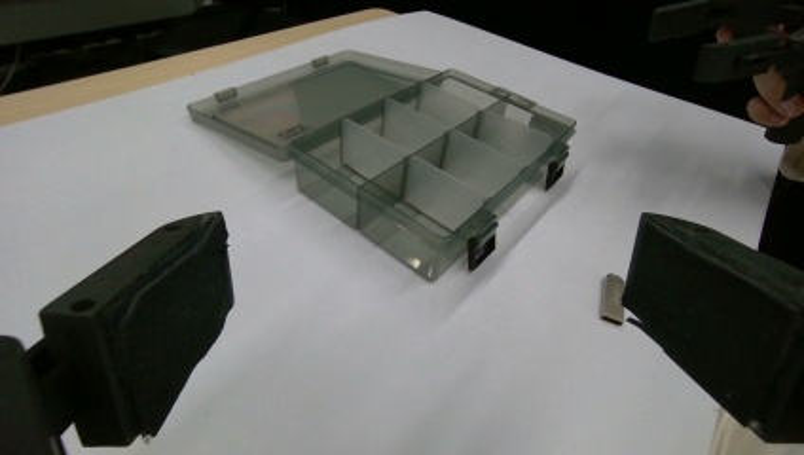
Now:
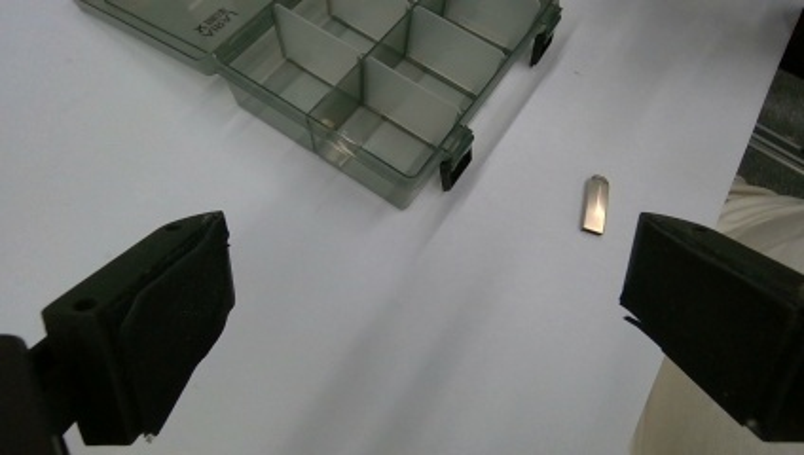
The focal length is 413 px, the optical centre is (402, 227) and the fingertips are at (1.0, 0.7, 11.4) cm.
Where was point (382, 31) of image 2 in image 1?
[423, 143]
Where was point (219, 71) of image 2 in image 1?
[292, 155]
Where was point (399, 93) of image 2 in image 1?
[434, 185]
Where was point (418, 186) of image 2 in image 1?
[447, 261]
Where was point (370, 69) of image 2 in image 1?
[413, 166]
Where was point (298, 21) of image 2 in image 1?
[359, 130]
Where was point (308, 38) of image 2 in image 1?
[365, 144]
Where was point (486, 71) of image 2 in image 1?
[507, 176]
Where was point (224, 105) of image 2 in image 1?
[286, 189]
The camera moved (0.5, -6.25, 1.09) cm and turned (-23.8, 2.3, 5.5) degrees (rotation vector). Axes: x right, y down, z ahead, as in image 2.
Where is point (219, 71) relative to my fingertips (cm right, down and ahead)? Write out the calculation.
Same point in image 1: (292, 155)
Lens distortion: small
Corrected for the turn = (292, 155) rotated by (23.8, -2.3, -5.5) degrees = (235, -35)
Parallax in y = -35 − 71 = -106 px
Pixels from centre = -35 − 227 = -262 px
Depth = (focal length × move down − pixels from centre × move ahead) ÷ parallax = (413 × (-6.25) − (-262) × 1.09) ÷ (-106) = (-2581.25 − (-285.58)) ÷ (-106) = -2295.67 ÷ (-106) = 21.7 cm
Right of the camera ≈ -9.7 cm
Down from the camera ≈ -8.3 cm
Offset = (right, down, depth) − fingertips = (-9.7, -8.3, 21.7) − (1.0, 0.7, 11.4) = (-10.7, -9.0, 10.3) cm
Between the fingers? no
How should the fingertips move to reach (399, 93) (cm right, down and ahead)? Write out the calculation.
Same point in image 1: (434, 185)
Lens distortion: small
Corrected for the turn = (434, 185) rotated by (23.8, -2.3, -5.5) degrees = (407, -10)
Parallax in y = -10 − 93 = -103 px
Pixels from centre = -10 − 227 = -237 px
Depth = (focal length × move down − pixels from centre × move ahead) ÷ parallax = (413 × (-6.25) − (-237) × 1.09) ÷ (-103) = (-2581.25 − (-258.33)) ÷ (-103) = -2322.92 ÷ (-103) = 22.6 cm
Right of the camera = (x − centre x) × depth ÷ focal length = (399 − 402) × 22.6 ÷ 413 = -0.2 cm
Down from the camera = (y − centre y) × depth ÷ focal length = (93 − 227) × 22.6 ÷ 413 = -7.3 cm
Offset = (right, down, depth) − fingertips = (-0.2, -7.3, 22.6) − (1.0, 0.7, 11.4) = (-1.2, -8.0, 11.2) cm
Between the fingers? no
